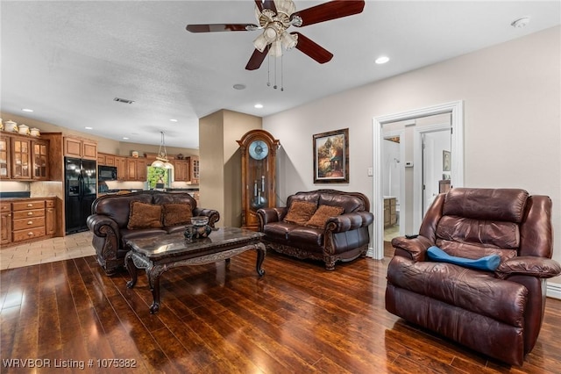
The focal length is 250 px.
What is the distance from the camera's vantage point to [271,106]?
4.93 m

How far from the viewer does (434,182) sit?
16.9ft

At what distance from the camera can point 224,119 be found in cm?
501

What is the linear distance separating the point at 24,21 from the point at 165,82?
5.04ft

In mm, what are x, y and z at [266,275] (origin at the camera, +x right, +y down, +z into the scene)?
(-181, 1103, 3109)

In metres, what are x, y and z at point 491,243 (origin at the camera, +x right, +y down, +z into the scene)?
(1.86, 0.50, 2.19)

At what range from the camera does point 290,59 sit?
3.03 m

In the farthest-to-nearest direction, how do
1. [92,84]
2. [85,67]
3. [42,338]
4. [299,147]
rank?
1. [299,147]
2. [92,84]
3. [85,67]
4. [42,338]

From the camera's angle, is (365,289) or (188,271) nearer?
(365,289)

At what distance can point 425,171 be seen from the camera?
194 inches

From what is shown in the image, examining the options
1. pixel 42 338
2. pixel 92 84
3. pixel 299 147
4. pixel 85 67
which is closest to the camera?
pixel 42 338

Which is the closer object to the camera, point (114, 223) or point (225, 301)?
point (225, 301)

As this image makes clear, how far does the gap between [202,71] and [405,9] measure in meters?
2.46

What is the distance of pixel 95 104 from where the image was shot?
15.2 ft

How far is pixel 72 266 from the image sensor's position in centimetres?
351

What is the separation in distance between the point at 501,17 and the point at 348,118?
6.85 ft

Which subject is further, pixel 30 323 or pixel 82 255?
pixel 82 255

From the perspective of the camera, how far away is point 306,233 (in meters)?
3.42

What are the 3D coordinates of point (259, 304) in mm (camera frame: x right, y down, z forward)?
(-196, 1113, 2361)

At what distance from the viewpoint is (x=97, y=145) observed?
23.5 ft

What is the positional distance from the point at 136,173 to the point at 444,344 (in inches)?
362

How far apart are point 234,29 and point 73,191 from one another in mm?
6130

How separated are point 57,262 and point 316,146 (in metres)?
4.52
